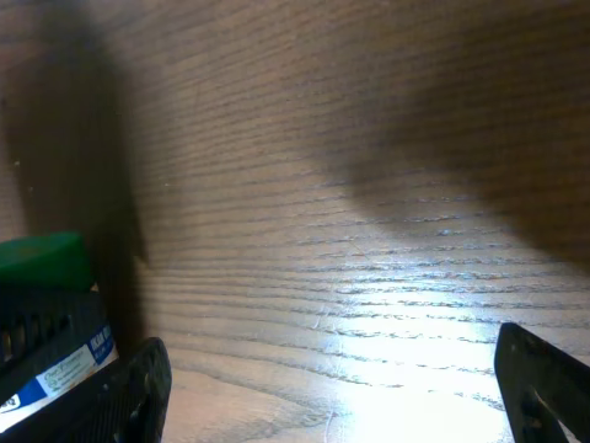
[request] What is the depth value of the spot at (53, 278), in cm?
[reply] 16.8 cm.
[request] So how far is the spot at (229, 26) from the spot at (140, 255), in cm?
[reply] 11.5 cm.
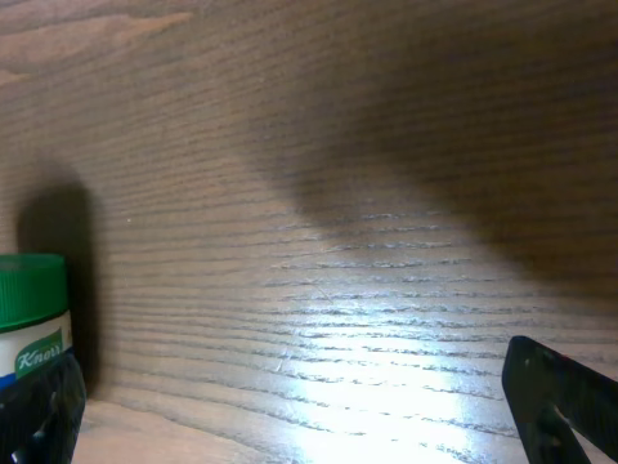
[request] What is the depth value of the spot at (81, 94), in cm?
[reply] 18.7 cm.
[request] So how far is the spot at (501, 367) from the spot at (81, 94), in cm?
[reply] 20.5 cm.
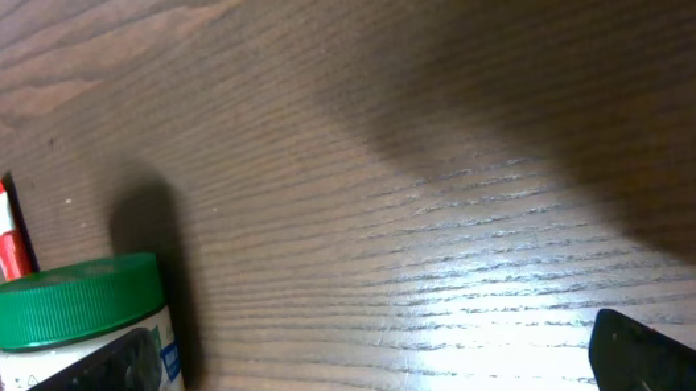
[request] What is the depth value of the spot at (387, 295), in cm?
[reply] 16.0 cm.
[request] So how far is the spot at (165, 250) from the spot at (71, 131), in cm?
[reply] 9.1 cm.
